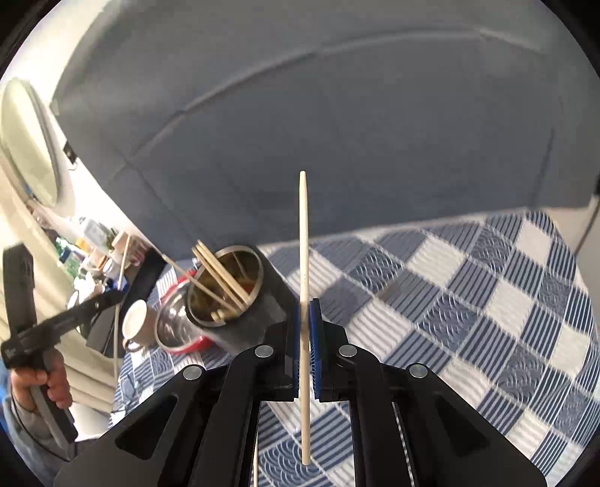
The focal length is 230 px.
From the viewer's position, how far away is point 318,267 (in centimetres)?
40.2

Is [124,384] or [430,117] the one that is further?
[124,384]

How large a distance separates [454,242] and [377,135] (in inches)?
8.50

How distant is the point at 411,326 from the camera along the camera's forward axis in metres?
0.275

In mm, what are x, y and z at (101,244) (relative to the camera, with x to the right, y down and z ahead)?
(-633, -15, 538)

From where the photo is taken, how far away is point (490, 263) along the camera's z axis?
10.63 inches

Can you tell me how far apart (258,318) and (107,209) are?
59.8cm

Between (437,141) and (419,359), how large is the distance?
0.289 meters

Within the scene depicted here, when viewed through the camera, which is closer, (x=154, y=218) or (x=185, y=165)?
(x=185, y=165)

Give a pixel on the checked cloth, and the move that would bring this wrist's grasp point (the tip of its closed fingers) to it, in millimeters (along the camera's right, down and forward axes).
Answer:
[468, 299], offset (241, 36, 129)

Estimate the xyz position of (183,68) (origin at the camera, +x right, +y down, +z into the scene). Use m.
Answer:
(-0.155, -0.244, 0.209)

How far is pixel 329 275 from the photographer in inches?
15.07

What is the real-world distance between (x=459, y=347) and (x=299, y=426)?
0.761ft

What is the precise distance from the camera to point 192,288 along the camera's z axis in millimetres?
245

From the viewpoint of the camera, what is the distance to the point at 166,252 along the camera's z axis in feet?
1.913

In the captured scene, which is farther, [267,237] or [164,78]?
[267,237]

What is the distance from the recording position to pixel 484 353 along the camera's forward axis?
0.202 metres

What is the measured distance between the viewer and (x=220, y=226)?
0.457 metres
